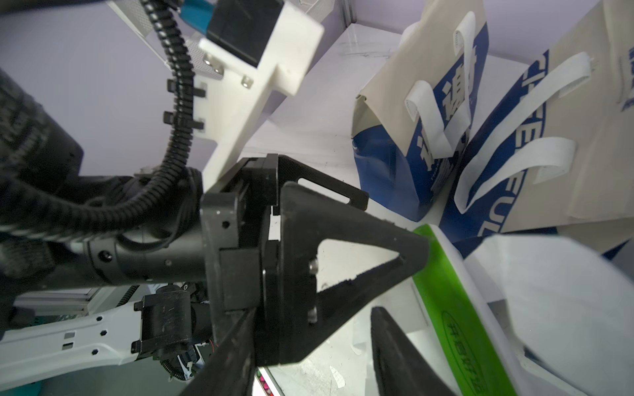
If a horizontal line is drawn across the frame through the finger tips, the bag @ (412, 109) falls above it.
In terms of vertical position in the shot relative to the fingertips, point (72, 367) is further down.
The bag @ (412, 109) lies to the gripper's right.
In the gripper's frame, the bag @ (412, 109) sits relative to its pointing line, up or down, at 5.8 centimetres up.
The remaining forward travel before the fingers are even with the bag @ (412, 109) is 17.7 centimetres.
